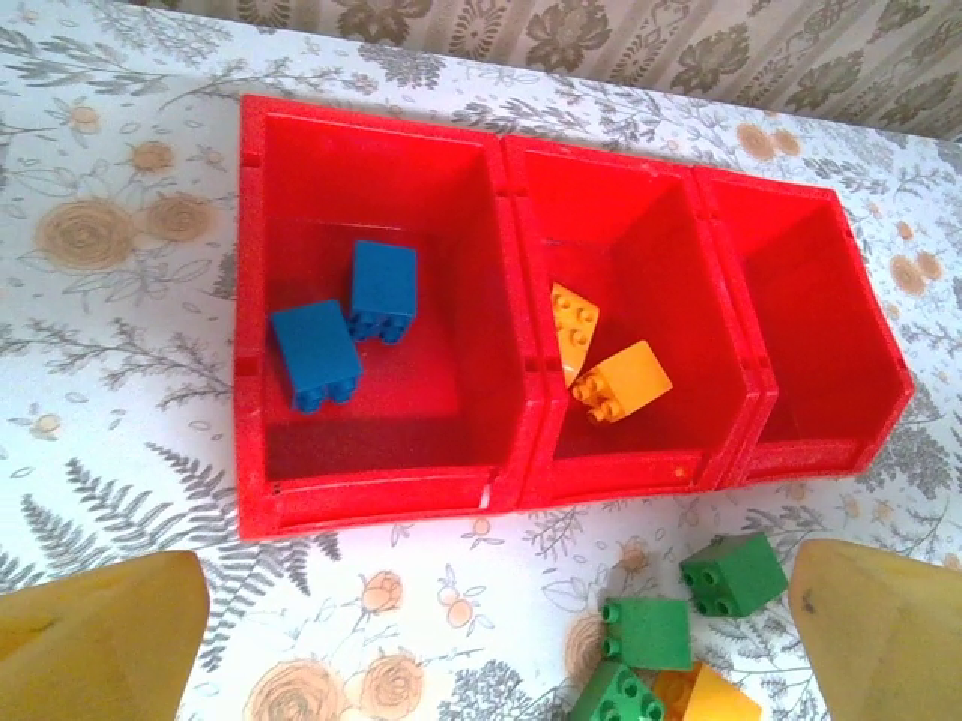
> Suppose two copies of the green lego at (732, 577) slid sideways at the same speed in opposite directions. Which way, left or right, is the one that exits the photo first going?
Right
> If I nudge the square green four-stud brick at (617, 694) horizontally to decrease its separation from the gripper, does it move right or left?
Left
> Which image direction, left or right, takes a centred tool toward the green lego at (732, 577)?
Right
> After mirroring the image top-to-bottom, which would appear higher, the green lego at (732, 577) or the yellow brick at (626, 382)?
The green lego
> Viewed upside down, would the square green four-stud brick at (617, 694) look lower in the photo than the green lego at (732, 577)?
No
